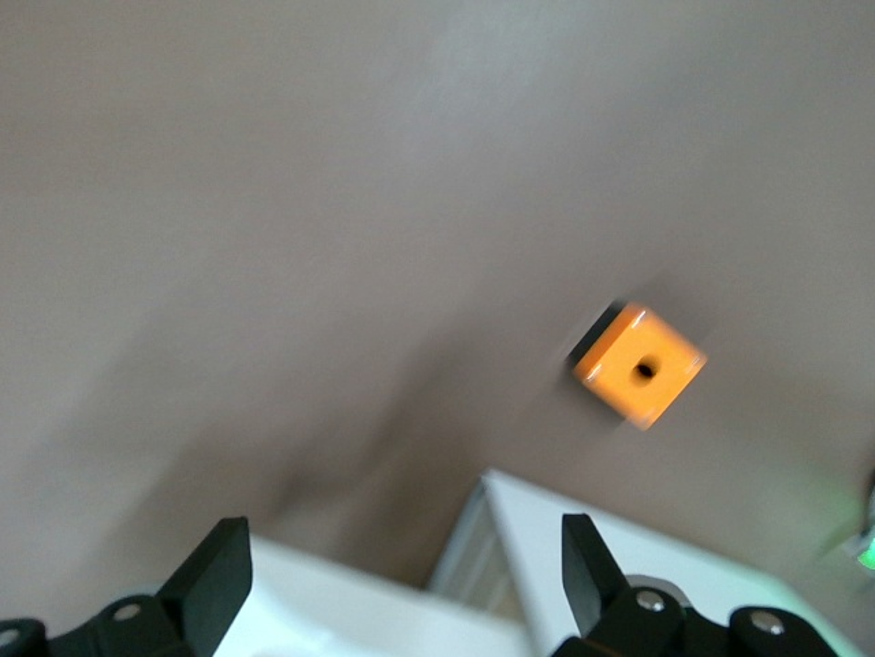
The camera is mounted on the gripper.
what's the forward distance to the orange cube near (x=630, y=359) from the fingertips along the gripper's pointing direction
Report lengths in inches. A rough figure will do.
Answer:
11in.
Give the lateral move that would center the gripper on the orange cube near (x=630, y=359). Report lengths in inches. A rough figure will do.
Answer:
Right 7in.
